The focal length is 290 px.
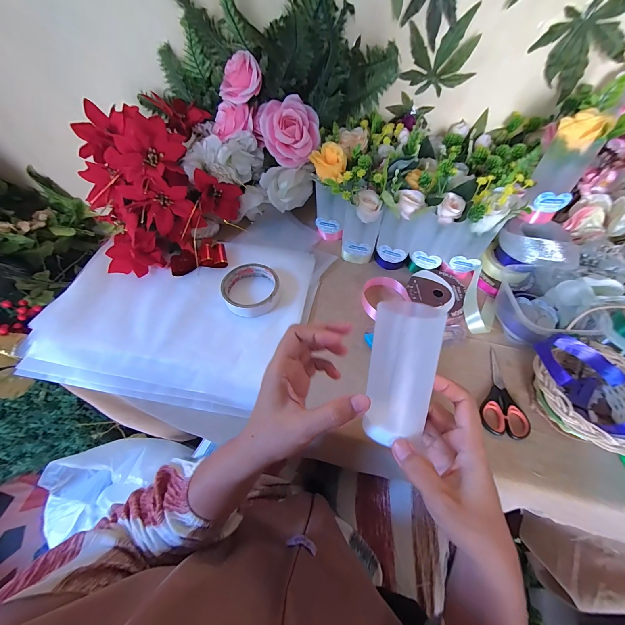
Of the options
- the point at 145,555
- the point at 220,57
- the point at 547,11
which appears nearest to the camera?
the point at 145,555

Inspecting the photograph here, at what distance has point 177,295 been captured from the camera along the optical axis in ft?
1.51

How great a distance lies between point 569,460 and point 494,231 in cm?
29.5

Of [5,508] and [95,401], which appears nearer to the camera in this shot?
[95,401]

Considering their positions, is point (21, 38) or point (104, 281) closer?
point (104, 281)

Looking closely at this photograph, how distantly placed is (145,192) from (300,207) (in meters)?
0.25

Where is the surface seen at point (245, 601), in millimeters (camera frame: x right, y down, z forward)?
(-57, 244, 246)

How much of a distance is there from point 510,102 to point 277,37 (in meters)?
0.37

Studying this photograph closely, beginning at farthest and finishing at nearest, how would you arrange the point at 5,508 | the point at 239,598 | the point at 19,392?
the point at 5,508 > the point at 19,392 > the point at 239,598

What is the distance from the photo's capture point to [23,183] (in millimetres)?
948

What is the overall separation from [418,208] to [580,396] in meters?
0.31

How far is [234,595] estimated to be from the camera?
9.67 inches

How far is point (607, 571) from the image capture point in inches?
18.57

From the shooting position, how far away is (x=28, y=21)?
0.79 metres

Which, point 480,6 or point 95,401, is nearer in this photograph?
point 480,6

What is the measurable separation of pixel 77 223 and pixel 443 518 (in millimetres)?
1176

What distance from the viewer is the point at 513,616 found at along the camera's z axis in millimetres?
215

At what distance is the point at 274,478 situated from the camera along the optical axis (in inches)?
16.87

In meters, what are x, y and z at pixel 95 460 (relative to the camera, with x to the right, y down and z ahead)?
(-0.479, 0.327, 0.642)

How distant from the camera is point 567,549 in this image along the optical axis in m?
0.53

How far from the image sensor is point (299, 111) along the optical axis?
17.36 inches

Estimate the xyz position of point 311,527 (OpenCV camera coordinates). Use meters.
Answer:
(-0.001, 0.254, 0.344)

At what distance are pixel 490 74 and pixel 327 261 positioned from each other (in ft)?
1.20
